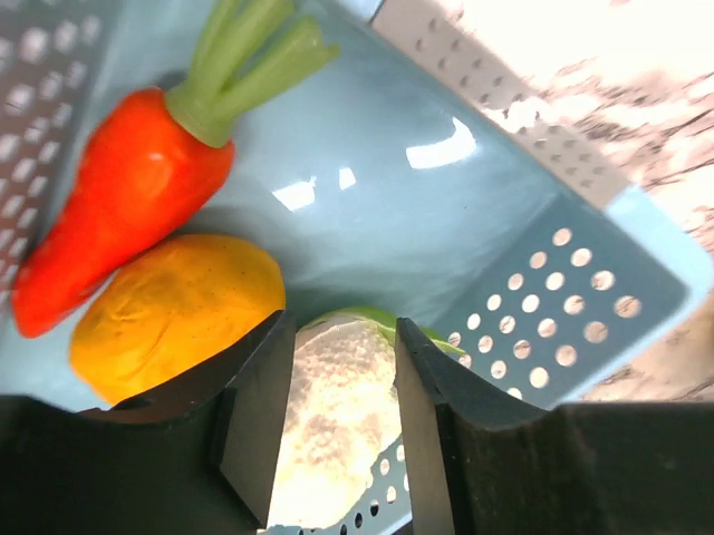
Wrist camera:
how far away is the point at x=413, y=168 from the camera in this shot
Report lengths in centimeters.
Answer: About 19.1 cm from the camera.
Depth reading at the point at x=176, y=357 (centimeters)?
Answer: 15.5 cm or so.
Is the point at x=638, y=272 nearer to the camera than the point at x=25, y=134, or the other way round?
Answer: The point at x=25, y=134 is closest.
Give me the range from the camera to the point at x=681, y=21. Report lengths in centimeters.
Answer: Around 17.0 cm.
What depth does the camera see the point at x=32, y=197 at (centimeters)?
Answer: Looks like 14.7 cm.
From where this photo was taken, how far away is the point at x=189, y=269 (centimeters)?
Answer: Estimated at 15.5 cm.
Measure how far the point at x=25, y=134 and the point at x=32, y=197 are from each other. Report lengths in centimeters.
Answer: About 2.9 cm apart.
